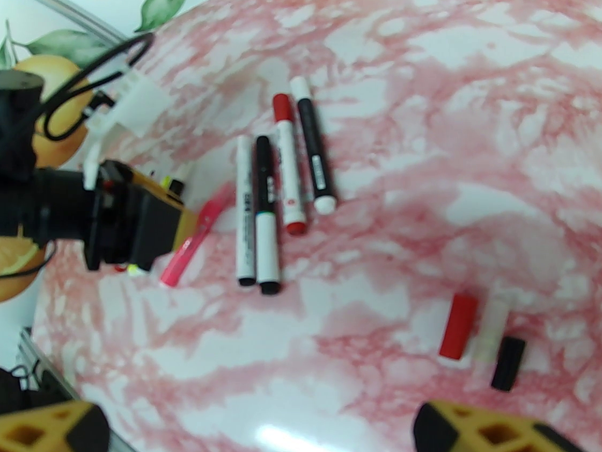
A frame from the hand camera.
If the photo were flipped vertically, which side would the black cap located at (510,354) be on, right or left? right
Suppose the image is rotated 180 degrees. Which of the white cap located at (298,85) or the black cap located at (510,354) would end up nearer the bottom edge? the white cap
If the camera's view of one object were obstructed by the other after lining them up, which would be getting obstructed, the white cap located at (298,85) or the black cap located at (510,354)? the white cap
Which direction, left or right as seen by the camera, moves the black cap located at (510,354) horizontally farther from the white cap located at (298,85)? right
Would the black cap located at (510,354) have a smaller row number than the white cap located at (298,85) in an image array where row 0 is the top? no
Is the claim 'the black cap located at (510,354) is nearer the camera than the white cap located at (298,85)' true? yes
